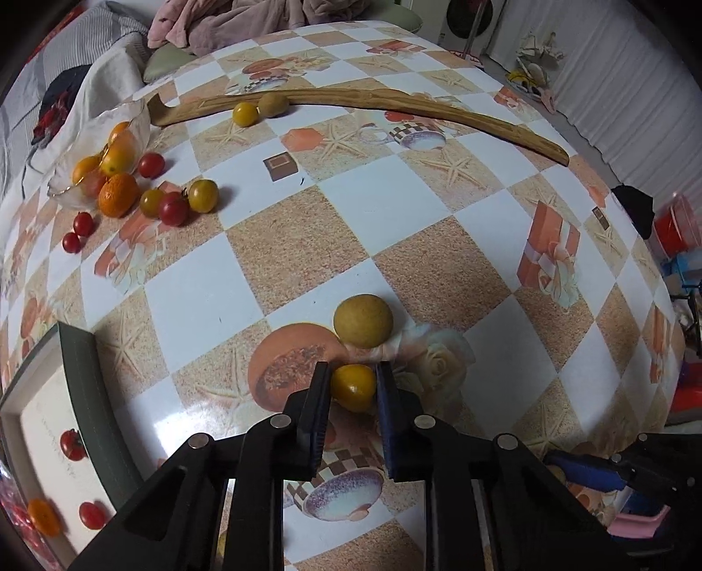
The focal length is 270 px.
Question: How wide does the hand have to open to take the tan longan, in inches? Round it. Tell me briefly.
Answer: Looks like 1 inch.

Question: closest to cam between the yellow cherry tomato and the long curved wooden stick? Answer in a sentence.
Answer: The yellow cherry tomato is closer.

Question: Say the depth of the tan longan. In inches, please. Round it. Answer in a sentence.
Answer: I'd say 5 inches.

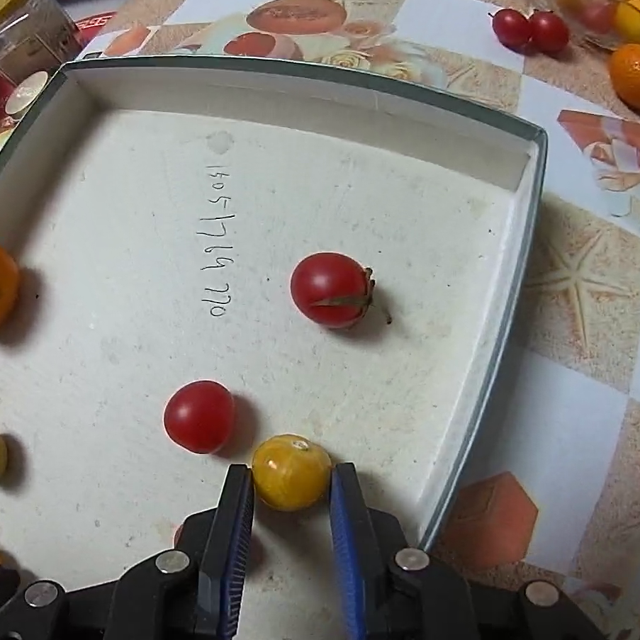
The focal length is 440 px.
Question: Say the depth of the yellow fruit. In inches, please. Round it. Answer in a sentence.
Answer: I'd say 4 inches.

